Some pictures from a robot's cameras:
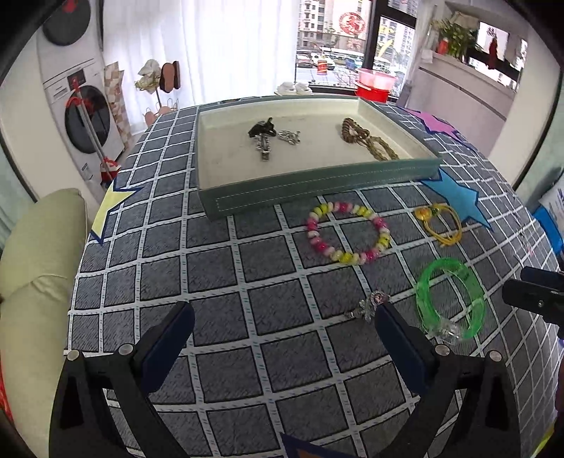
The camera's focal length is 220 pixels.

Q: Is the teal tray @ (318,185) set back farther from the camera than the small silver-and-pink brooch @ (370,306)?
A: yes
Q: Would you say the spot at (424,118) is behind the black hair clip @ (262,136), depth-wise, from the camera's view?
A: yes
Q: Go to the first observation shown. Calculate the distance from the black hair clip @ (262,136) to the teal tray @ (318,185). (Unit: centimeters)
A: 12.0
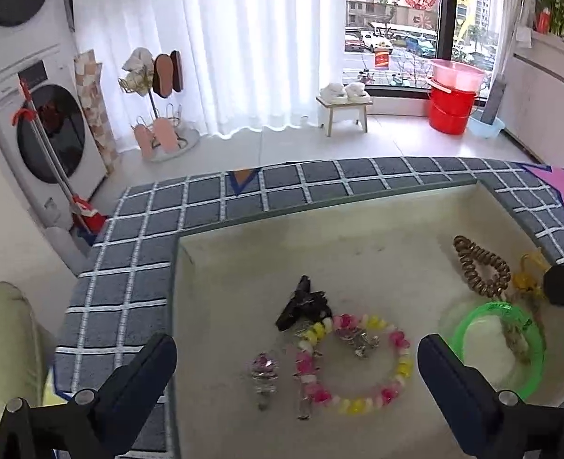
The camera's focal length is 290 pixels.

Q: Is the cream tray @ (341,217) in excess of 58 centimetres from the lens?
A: no
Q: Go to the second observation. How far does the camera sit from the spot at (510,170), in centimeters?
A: 30.9
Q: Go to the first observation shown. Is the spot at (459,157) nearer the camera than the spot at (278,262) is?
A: no
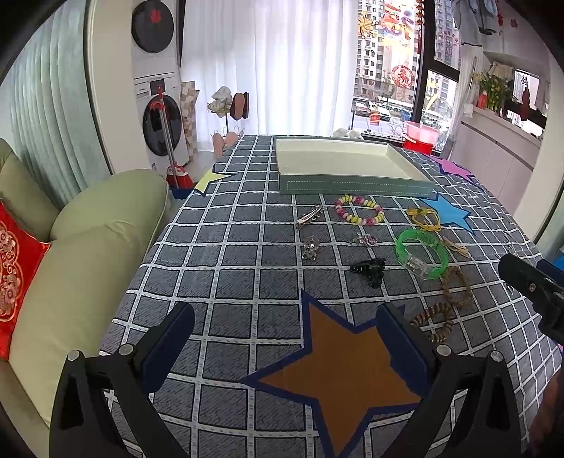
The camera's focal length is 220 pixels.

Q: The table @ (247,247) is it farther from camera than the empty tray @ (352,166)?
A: no
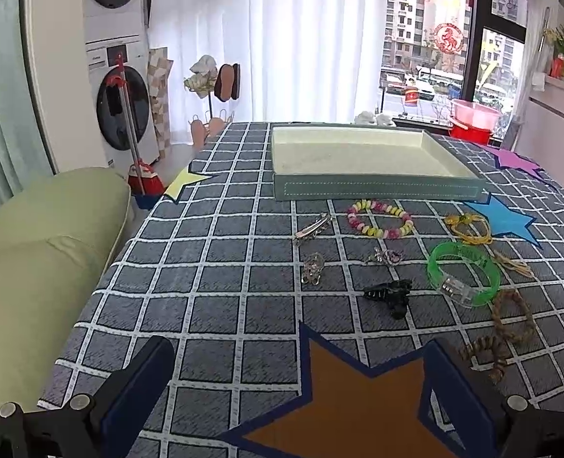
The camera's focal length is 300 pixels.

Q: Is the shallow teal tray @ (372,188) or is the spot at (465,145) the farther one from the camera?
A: spot at (465,145)
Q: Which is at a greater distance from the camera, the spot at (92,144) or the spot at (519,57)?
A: spot at (519,57)
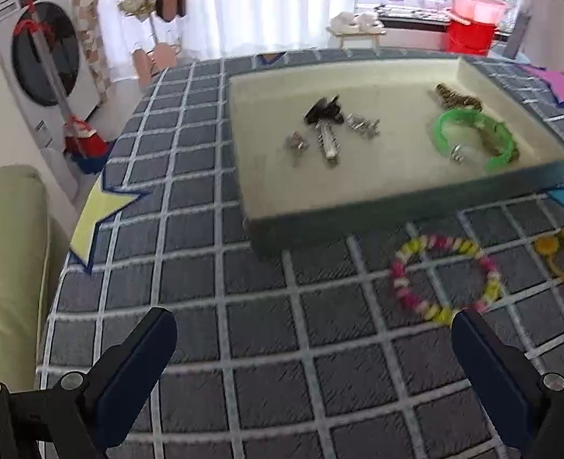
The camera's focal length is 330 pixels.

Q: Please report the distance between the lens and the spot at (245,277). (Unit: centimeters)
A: 20.1
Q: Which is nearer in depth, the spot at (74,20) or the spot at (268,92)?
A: spot at (268,92)
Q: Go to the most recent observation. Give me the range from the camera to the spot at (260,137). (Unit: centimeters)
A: 28.7
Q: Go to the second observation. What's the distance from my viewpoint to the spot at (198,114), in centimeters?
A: 163.5
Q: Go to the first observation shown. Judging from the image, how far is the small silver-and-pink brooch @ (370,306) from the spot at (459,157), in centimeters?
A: 37.3
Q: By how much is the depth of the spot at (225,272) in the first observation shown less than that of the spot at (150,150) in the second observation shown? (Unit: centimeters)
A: 139.0
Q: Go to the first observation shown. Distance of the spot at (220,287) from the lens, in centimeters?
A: 14.7
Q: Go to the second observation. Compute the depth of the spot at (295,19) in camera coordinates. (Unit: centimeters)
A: 127.0
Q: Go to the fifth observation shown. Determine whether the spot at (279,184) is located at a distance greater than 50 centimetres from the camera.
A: no
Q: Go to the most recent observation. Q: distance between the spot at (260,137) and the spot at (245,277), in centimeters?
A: 14.0
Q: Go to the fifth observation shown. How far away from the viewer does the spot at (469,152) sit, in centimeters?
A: 25.5
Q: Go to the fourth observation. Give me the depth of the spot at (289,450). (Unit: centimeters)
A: 13.5
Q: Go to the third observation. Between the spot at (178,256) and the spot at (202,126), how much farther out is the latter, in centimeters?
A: 158.0
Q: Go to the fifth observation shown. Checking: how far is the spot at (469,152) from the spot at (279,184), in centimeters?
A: 17.1
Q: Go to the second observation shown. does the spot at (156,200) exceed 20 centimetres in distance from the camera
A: yes
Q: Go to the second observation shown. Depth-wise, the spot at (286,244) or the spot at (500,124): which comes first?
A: spot at (286,244)
